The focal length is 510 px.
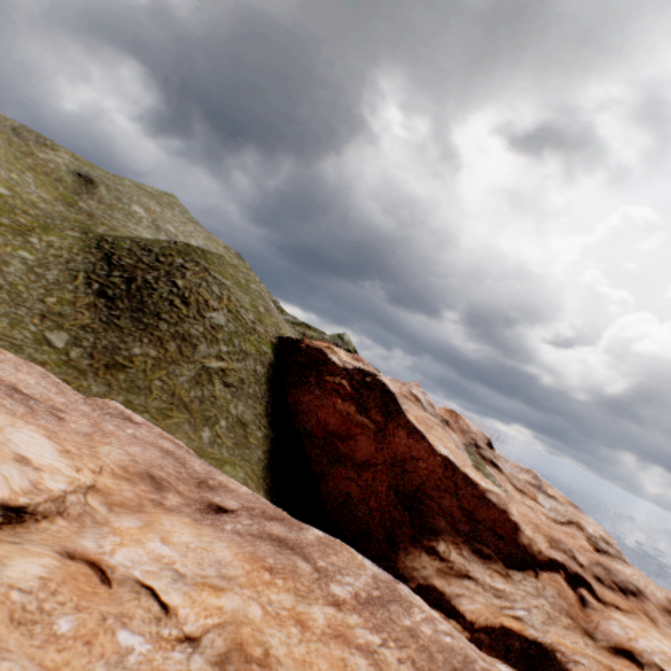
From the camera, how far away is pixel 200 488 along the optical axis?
2164cm

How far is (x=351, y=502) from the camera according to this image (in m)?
31.8

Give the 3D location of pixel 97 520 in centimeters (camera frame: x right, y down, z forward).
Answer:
(-818, 646, 1738)

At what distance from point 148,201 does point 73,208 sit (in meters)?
18.7

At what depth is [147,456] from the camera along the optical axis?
2198cm

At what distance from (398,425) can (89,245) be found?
86.4ft

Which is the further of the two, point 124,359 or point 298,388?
point 298,388

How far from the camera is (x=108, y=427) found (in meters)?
22.7

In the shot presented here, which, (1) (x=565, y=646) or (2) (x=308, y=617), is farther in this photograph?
(1) (x=565, y=646)

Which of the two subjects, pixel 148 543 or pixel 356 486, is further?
pixel 356 486

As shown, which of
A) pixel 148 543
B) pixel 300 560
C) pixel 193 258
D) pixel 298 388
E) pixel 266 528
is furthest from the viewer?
pixel 193 258

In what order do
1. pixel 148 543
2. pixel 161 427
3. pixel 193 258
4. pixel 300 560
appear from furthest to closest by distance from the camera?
pixel 193 258 > pixel 161 427 > pixel 300 560 > pixel 148 543

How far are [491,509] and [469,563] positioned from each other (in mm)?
4356

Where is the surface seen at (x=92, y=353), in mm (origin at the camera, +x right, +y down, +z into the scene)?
(-13773, 1228, 30013)

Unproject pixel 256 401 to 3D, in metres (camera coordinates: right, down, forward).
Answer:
(-5.31, 4.70, 34.99)

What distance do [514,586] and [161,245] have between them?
35.6 m

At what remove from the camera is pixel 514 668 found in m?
23.2

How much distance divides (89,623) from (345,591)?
8376 mm

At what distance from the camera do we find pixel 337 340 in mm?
62802

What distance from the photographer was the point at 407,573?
2810 cm

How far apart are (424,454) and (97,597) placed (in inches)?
890

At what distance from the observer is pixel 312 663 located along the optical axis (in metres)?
13.9

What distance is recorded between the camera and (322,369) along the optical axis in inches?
1525
